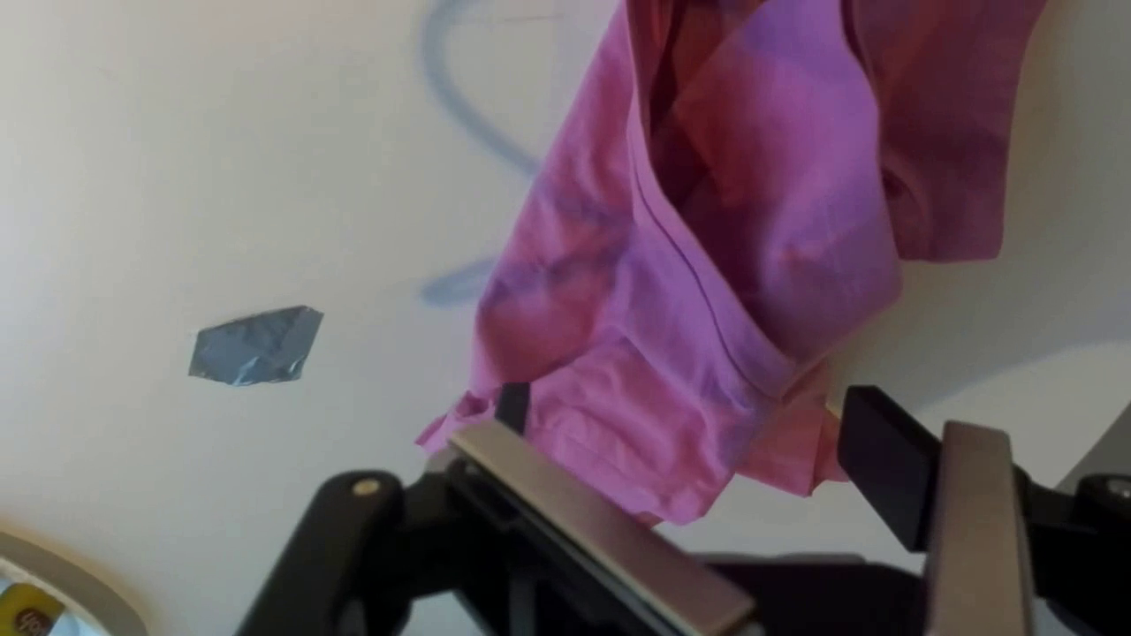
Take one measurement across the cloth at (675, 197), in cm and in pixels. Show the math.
Actual size ≈ 12.1 cm
Endpoints: (554, 143), (895, 296)
Size in pixels = √((895 − 554)² + (296 − 143)²) = 374 px
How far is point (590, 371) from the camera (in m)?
0.258
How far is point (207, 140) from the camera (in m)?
0.241
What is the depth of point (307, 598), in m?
0.080
